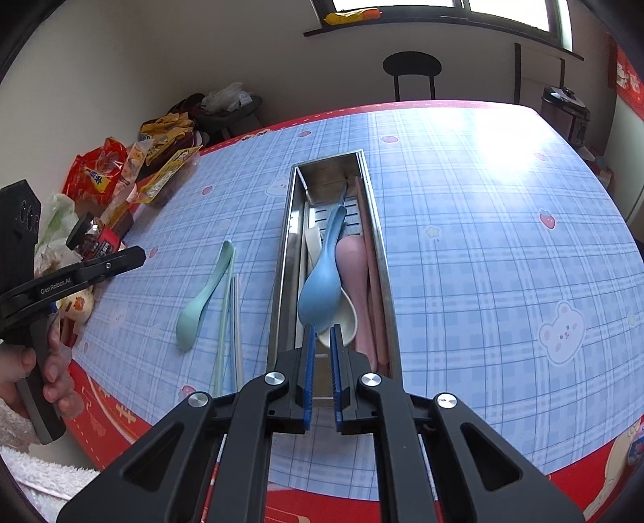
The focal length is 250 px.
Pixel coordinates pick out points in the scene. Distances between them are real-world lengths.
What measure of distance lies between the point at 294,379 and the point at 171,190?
0.561 m

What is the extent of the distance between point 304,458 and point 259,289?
0.590ft

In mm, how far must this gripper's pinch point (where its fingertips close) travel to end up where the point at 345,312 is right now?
80

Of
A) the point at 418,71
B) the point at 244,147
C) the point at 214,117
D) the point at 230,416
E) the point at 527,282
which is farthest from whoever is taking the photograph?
the point at 214,117

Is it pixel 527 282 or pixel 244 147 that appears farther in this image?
pixel 244 147

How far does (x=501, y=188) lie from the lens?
0.801ft

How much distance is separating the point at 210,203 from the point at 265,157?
0.137 m

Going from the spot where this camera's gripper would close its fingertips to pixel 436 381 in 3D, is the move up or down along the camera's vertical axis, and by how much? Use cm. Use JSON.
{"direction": "down", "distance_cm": 5.4}

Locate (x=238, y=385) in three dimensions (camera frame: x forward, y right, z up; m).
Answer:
(0.206, -0.078, -0.111)

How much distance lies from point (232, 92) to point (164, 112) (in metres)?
0.417

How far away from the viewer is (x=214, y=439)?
0.197ft

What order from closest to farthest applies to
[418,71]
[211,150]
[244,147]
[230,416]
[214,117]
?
[230,416], [244,147], [211,150], [418,71], [214,117]

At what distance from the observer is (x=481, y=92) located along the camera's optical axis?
0.823 m

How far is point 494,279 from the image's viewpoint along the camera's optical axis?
0.632 feet

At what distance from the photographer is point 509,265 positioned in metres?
0.193

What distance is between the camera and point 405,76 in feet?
2.733

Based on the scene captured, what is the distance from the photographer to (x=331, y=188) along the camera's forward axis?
0.325 m

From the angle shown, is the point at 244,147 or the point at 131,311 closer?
the point at 131,311

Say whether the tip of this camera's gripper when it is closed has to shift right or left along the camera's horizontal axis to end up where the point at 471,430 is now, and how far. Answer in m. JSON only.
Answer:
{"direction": "right", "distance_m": 0.043}

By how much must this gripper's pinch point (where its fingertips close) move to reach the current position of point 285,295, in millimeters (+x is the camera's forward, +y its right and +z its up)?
(83, -32, 12)

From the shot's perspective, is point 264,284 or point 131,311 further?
point 131,311

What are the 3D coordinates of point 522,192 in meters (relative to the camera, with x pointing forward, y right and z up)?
(0.230, 0.261, 0.097)

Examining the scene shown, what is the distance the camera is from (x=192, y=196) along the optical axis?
17.56 inches

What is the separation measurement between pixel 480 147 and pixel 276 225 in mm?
336

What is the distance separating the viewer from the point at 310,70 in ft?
2.962

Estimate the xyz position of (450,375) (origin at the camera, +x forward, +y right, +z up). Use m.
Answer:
(0.164, 0.103, -0.086)

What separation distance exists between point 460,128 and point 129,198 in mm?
831
